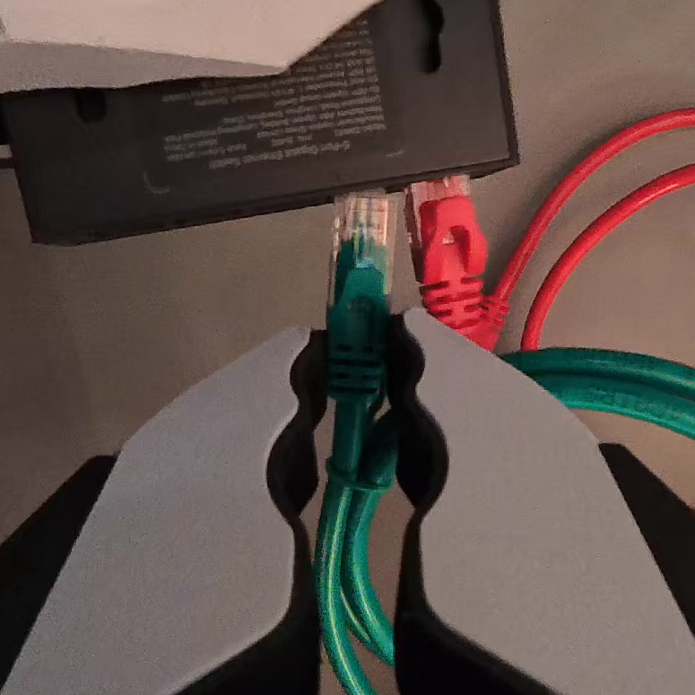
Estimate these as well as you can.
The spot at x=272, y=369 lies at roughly 112 mm from the camera.
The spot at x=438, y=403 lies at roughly 103 mm from the camera.
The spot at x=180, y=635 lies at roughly 71 mm from the camera.
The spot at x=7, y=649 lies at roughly 70 mm from the camera.
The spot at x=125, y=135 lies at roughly 118 mm from the camera.
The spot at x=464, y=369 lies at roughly 111 mm from the camera.
